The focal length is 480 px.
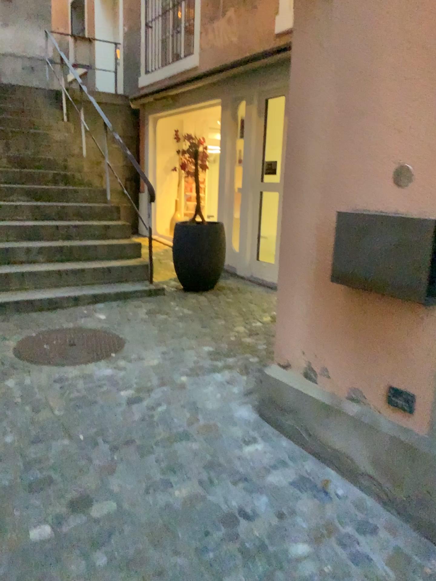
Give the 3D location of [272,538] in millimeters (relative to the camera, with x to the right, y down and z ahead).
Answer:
(194, 891, 1697)

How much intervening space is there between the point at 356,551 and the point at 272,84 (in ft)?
13.8

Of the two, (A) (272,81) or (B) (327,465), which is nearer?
(B) (327,465)

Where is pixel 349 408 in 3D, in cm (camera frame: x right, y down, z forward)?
(54, 51, 198)

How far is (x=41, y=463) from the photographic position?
2037 millimetres

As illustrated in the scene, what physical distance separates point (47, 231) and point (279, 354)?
135 inches

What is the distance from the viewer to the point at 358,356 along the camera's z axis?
1.95 meters

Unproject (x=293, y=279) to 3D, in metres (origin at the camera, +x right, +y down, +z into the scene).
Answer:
(0.35, -0.02, 2.21)

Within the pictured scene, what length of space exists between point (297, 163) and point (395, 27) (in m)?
0.63

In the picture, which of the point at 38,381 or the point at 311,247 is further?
the point at 38,381

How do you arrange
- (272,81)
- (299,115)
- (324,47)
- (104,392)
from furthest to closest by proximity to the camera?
(272,81)
(104,392)
(299,115)
(324,47)

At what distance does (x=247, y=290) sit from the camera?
4.93m

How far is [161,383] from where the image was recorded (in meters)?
2.82

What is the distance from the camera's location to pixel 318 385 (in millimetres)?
2162

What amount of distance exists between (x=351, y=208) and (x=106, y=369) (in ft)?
5.99

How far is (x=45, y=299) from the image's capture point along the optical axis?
13.6 ft

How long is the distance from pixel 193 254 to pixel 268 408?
93.9 inches

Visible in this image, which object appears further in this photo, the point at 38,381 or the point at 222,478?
the point at 38,381

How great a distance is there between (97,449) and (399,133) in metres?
1.79

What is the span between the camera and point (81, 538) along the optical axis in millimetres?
1654

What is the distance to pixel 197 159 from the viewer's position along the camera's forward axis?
4.69 meters

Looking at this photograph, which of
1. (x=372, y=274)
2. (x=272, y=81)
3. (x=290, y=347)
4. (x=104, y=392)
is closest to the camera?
(x=372, y=274)

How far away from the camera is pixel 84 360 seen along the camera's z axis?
10.3 ft
